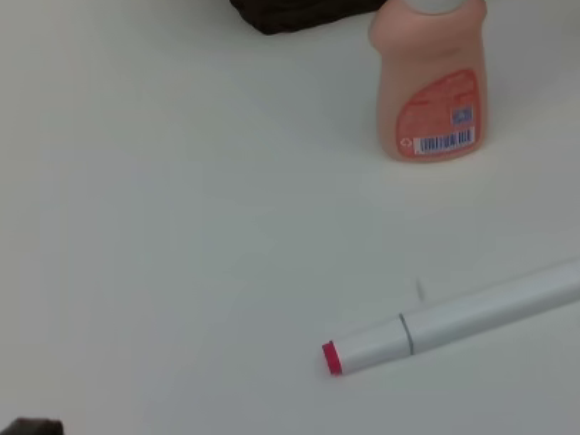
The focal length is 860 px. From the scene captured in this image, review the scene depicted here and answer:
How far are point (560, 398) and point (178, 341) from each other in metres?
0.171

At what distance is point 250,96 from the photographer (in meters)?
0.486

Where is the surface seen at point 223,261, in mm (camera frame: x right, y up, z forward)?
(-33, -22, 424)

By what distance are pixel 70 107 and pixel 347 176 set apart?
167 millimetres

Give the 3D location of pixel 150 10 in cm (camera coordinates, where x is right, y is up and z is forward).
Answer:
(-8.6, 12.7, 53.7)

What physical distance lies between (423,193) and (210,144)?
0.119 metres

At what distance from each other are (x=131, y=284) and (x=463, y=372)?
0.164 m

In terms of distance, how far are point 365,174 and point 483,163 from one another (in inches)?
2.38

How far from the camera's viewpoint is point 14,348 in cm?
41.0

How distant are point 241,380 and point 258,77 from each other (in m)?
0.186

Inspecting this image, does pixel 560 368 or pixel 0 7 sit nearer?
pixel 560 368

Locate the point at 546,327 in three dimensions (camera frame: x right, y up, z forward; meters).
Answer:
(0.114, -0.049, 0.383)

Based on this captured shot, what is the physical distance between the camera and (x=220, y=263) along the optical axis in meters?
0.424

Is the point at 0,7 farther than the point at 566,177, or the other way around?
the point at 0,7

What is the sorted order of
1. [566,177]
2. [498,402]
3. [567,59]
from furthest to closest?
[567,59]
[566,177]
[498,402]

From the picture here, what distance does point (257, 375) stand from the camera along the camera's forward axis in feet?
1.268

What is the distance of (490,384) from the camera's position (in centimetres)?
37.0

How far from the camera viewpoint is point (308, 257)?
42.0cm

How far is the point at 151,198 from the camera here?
45.2 centimetres

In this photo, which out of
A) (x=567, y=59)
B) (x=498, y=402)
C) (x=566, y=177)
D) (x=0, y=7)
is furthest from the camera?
(x=0, y=7)

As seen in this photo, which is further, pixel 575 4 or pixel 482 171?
pixel 575 4

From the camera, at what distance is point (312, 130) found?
46.6 cm

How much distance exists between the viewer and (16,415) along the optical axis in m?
0.390
